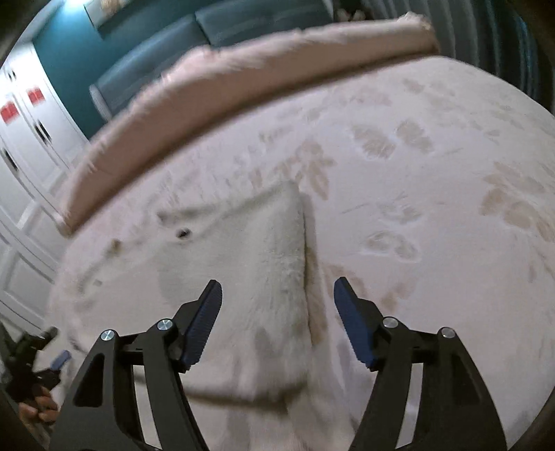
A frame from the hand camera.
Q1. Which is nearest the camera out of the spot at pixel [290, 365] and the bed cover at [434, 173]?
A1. The closer one is the spot at pixel [290, 365].

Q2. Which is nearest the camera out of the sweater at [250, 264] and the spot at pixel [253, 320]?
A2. The closer one is the spot at pixel [253, 320].

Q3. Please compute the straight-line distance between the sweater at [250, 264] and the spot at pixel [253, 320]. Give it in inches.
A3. Around 2.0 inches.

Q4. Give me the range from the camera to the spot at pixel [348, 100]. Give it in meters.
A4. Somewhere near 0.340 meters.

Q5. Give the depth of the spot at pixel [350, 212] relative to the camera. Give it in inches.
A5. About 7.4 inches from the camera.

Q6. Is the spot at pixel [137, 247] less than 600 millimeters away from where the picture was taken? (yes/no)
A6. Yes.

